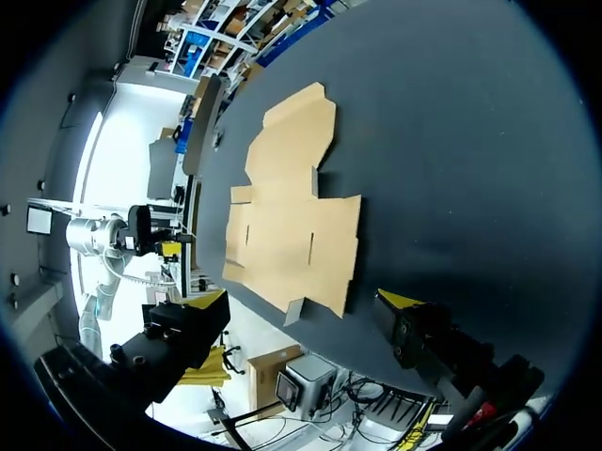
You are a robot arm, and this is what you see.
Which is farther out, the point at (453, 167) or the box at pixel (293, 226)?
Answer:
The box at pixel (293, 226).
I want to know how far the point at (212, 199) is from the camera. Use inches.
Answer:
25.6 inches.
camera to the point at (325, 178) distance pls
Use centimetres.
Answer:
26.5 centimetres.
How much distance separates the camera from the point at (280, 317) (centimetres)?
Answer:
30.9 centimetres.
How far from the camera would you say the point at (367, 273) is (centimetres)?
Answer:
20.5 centimetres.
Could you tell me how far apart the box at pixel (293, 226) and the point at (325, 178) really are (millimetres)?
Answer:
91 millimetres.
